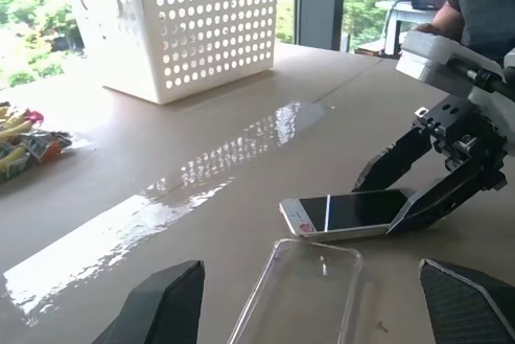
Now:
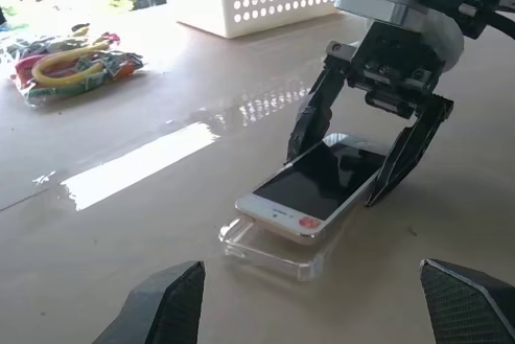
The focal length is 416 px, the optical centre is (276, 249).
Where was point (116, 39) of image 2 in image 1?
[39, 118]
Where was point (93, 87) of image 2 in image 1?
[15, 174]
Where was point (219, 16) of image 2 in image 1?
[149, 83]
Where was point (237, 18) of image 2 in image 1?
[169, 84]
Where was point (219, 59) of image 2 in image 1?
[155, 128]
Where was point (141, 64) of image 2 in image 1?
[69, 142]
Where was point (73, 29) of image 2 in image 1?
out of view
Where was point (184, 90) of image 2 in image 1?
[121, 168]
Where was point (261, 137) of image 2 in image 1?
[215, 218]
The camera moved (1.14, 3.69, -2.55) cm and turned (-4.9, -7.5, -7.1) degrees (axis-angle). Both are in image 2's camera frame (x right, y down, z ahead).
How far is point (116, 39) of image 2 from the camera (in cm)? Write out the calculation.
In image 1: (39, 118)
Lens distortion: small
Corrected for the turn = (39, 118) rotated by (4.9, 7.5, 7.1) degrees = (119, 63)
Parallax in y = 63 − 39 = 24 px
Pixels from centre = 63 − 249 = -186 px
Depth = (focal length × move down − pixels from centre × move ahead) ÷ parallax = (416 × 3.69 − (-186) × (-2.55)) ÷ 24 = (1535.04 − 474.3) ÷ 24 = 1060.74 ÷ 24 = 44.2 cm
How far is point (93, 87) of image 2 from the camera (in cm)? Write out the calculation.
In image 1: (15, 174)
Lens distortion: small
Corrected for the turn = (15, 174) rotated by (4.9, 7.5, 7.1) degrees = (93, 116)
Parallax in y = 116 − 87 = 29 px
Pixels from centre = 116 − 249 = -133 px
Depth = (focal length × move down − pixels from centre × move ahead) ÷ parallax = (416 × 3.69 − (-133) × (-2.55)) ÷ 29 = (1535.04 − 339.15) ÷ 29 = 1195.89 ÷ 29 = 41.2 cm
